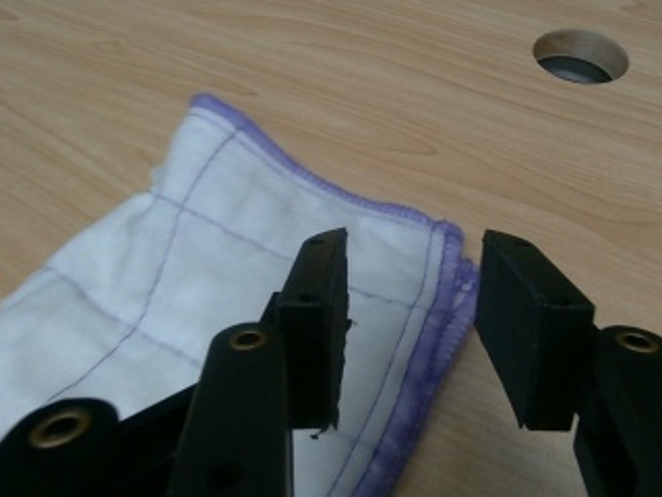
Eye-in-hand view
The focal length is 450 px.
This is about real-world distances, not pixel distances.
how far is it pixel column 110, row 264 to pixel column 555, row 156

The distance from pixel column 110, row 264 to pixel column 555, row 156 is 19.2 cm.

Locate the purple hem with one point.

column 439, row 311

